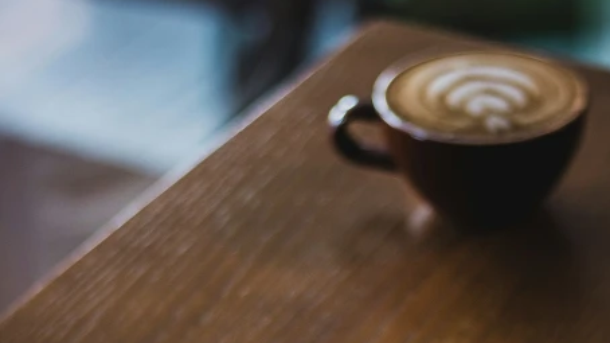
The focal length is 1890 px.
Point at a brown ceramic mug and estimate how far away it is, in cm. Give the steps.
Location: (472, 131)
Opposite edges: (329, 125), (579, 133)
Size in the image = sqrt((579 - 329)**2 + (133 - 125)**2) = 250 px
Physical size ~ 13.1 cm
Distance = focal length * physical size / size in the image = 1890 * 13.1 / 250 = 99.0 cm
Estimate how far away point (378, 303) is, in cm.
94.1
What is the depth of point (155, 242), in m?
0.990
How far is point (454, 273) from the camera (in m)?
0.971
